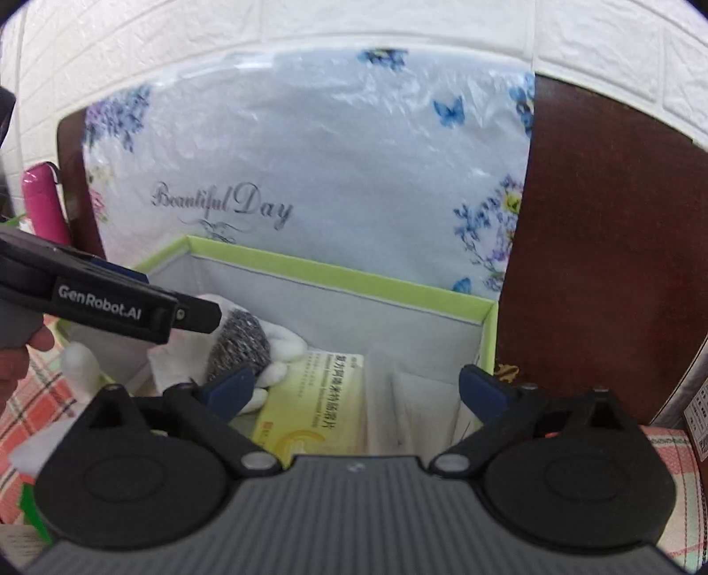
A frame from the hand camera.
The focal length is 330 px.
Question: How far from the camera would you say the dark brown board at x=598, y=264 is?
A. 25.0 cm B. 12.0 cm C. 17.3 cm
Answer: C

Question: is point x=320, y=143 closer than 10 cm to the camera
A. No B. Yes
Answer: A

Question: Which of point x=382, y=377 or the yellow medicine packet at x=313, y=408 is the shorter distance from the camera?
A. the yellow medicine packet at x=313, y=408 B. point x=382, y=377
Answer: A

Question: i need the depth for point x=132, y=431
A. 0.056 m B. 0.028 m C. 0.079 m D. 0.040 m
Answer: A

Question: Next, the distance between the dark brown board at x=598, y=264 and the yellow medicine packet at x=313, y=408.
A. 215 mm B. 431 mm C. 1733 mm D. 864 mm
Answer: A

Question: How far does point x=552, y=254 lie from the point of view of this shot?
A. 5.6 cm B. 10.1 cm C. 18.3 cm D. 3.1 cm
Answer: C

